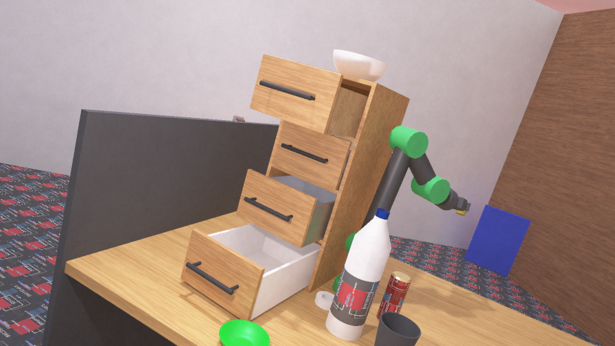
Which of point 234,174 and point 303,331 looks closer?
point 303,331

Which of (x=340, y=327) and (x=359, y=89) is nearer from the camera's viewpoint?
(x=340, y=327)

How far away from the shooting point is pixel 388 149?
48.04 inches

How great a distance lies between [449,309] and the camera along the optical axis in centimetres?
122.1

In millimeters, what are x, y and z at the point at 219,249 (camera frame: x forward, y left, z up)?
(871, 196, -170)

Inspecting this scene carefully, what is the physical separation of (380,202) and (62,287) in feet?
2.63

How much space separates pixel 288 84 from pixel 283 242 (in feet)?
1.64

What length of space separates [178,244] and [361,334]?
560 mm

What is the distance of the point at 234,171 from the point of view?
1406mm

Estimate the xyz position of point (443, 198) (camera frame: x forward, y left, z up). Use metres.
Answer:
(1.070, -0.371, -0.068)

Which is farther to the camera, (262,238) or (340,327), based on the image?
(262,238)

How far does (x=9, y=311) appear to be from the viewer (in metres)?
1.53

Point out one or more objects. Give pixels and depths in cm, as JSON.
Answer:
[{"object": "bowl", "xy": [359, 65], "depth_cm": 105.2}, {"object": "bottle", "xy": [360, 279], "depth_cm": 87.6}, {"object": "can", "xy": [395, 293], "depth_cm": 100.3}]

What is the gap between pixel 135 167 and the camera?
98.0cm

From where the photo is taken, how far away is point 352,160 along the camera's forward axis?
0.99 metres

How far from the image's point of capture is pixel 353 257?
0.88m

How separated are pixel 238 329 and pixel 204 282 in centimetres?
14.5

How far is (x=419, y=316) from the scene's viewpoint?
112.1 cm
